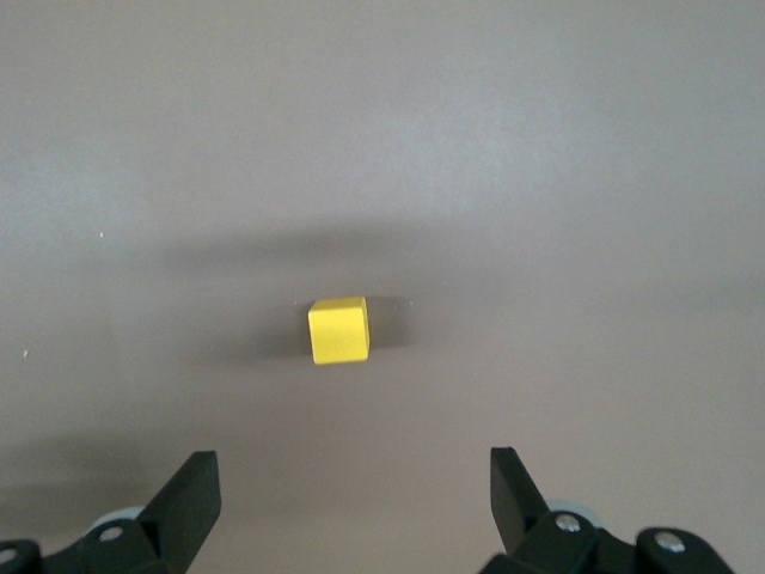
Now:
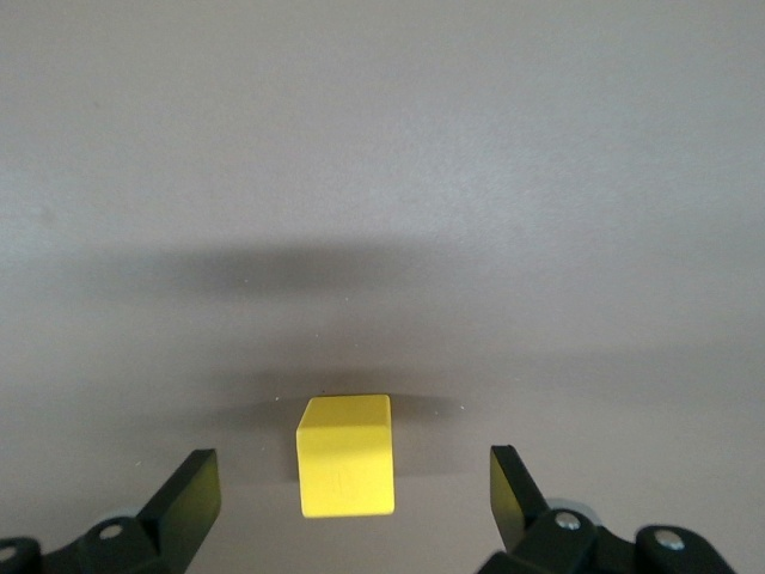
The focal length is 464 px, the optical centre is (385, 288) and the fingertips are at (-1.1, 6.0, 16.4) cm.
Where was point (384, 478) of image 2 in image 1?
[361, 339]
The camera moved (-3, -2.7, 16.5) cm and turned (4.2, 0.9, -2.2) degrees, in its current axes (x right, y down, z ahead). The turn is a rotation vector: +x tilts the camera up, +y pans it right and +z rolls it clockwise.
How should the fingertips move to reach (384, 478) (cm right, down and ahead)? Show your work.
In image 1: (361, 339)
Lens distortion: small
Corrected for the turn = (361, 339) rotated by (-4.2, -0.9, 2.2) degrees = (351, 373)
Disparity in y = 373 − 478 = -105 px
Pixels from centre = 373 − 288 = 85 px
Depth = (focal length × move down − pixels from centre × move ahead) ÷ disparity = (464 × (-2.7) − 85 × 16.5) ÷ (-105) = (-1252.8 − 1402.5) ÷ (-105) = -2655.3 ÷ (-105) = 25.3 cm
Right of the camera = (x − centre x) × depth ÷ focal length = (384 − 385) × 25.3 ÷ 464 = -0.1 cm
Down from the camera = (y − centre y) × depth ÷ focal length = (478 − 288) × 25.3 ÷ 464 = 10.4 cm
From the fingertips = (right, down, depth) − fingertips = (-0.1, 10.4, 25.3) − (-1.1, 6.0, 16.4) = (1.0, 4.4, 8.9) cm
Between the fingers? no
